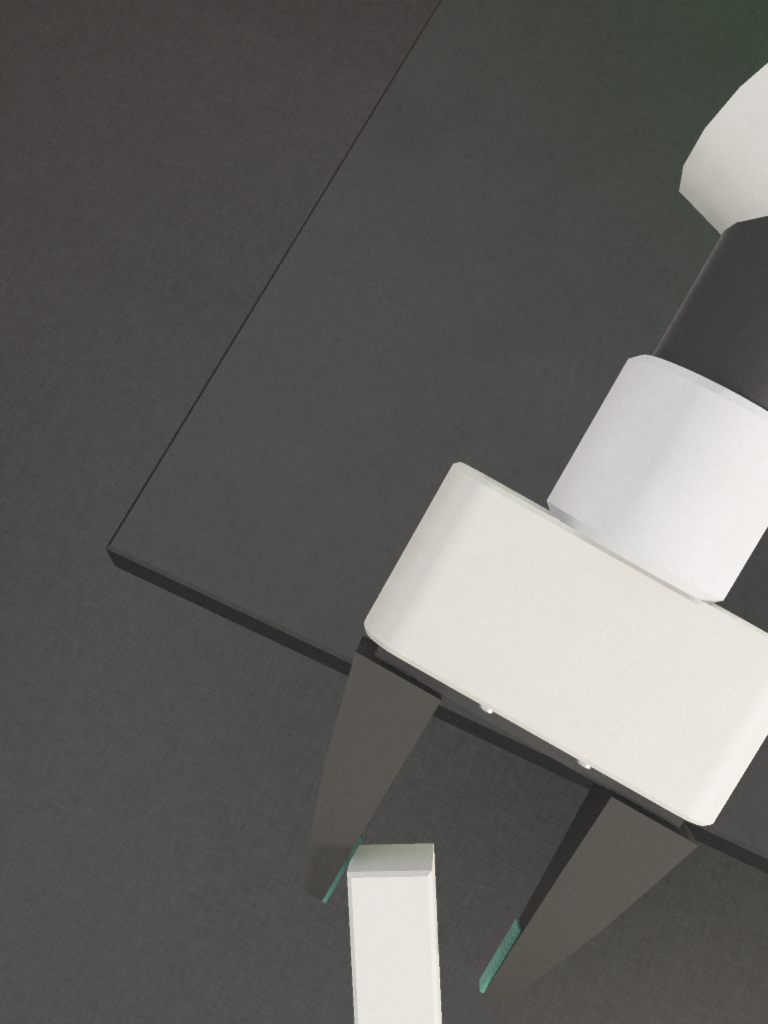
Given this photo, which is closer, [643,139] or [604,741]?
[604,741]

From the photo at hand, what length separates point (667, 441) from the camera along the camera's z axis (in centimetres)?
33.5

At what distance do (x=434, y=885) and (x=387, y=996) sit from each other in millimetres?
37

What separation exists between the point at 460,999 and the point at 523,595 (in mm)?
976

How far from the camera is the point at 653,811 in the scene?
36.4cm

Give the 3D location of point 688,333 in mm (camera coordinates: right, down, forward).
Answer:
(90, -53, 347)

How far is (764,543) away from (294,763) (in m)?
0.804

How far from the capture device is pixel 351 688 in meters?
0.363

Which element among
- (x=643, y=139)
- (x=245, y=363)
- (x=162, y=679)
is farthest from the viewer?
(x=162, y=679)

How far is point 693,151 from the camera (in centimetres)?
35.1

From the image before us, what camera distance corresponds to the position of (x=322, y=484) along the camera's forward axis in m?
0.591

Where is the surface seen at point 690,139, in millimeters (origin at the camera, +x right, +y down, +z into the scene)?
(178, -217, 682)

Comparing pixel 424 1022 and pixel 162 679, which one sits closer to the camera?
pixel 424 1022

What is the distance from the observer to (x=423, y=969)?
36.7 centimetres

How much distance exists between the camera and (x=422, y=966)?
0.367 m

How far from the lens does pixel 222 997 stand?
3.924ft

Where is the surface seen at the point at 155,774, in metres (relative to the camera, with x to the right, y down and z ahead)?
(-0.250, 0.287, 1.281)

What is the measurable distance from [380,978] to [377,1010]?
1.1cm

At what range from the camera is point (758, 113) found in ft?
1.095

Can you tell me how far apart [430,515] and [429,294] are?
0.304 metres

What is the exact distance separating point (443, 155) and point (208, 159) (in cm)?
100.8

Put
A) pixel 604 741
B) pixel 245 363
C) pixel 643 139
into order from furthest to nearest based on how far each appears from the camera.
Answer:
pixel 643 139
pixel 245 363
pixel 604 741
